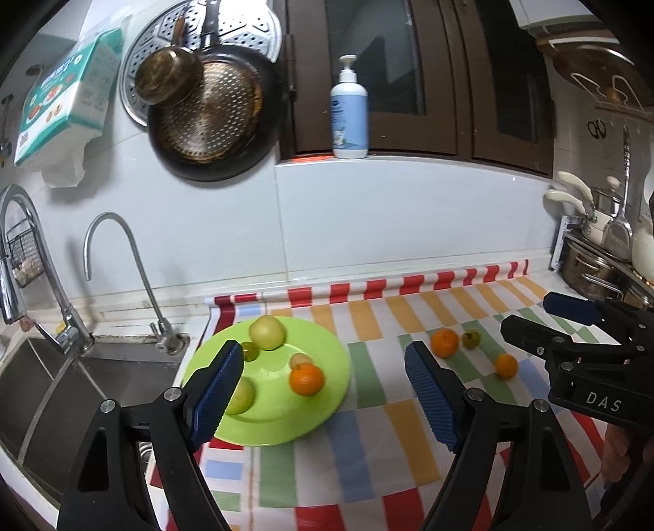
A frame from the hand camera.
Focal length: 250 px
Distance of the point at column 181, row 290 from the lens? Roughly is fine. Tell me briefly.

I'd estimate 0.43 metres.

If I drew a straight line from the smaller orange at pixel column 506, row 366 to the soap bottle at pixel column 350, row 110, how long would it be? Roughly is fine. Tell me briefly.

Estimated: 0.44 metres.

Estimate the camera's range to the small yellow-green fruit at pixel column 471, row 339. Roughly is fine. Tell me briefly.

Close to 0.31 metres.

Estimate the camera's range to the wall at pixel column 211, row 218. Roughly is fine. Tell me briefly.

0.38 metres, roughly.

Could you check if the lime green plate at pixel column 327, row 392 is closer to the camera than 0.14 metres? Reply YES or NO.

NO

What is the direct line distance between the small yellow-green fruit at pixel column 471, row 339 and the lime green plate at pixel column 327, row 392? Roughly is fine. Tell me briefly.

roughly 0.22 metres

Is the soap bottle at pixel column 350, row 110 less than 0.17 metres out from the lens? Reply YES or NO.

NO

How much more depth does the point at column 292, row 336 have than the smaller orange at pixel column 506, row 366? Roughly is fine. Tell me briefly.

Something like 0.11 metres.

